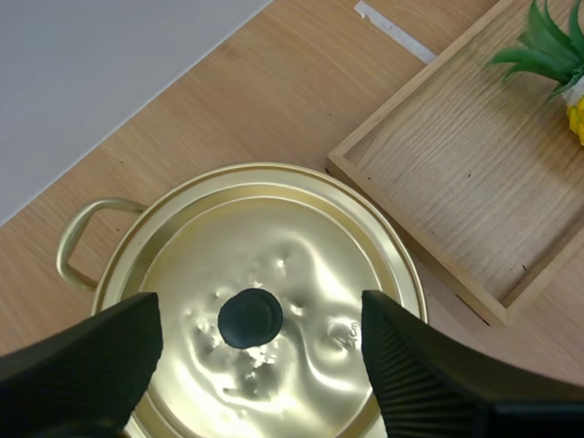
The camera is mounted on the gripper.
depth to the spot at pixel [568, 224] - 0.244 metres
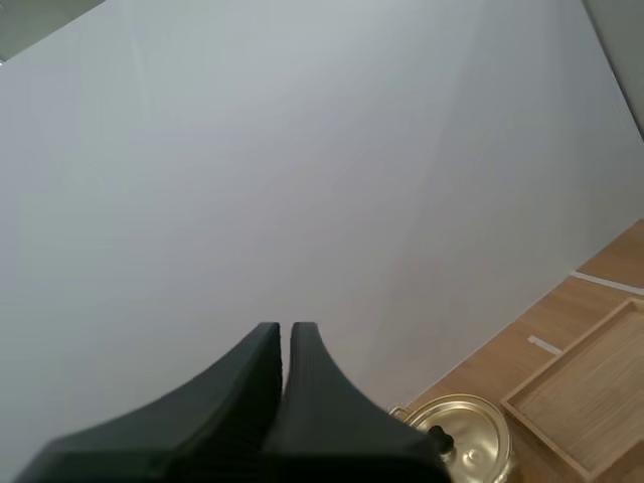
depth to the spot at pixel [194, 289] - 0.597 metres
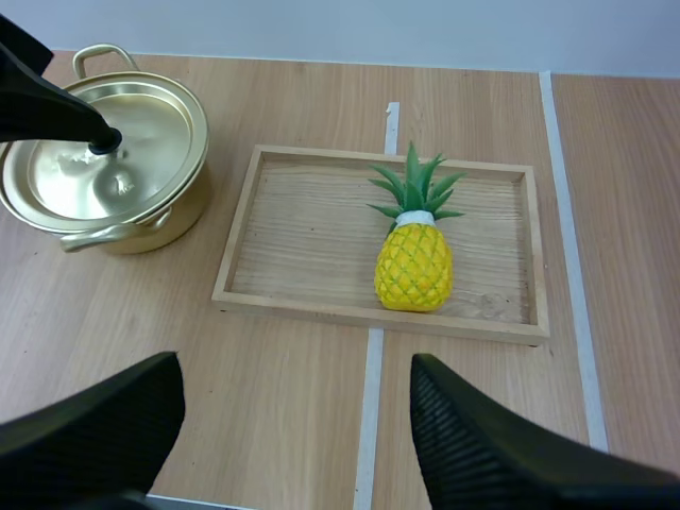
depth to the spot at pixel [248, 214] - 0.373 metres
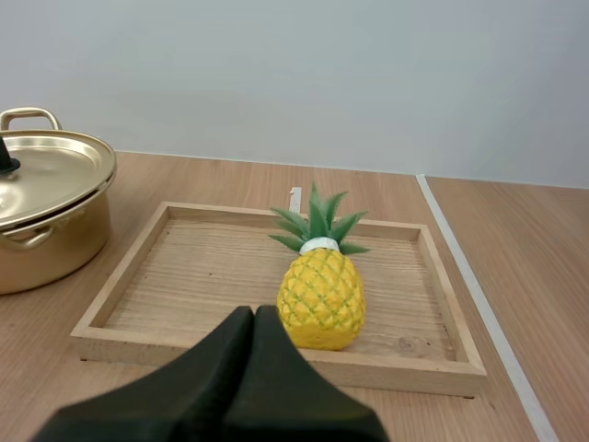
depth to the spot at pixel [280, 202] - 0.408 metres
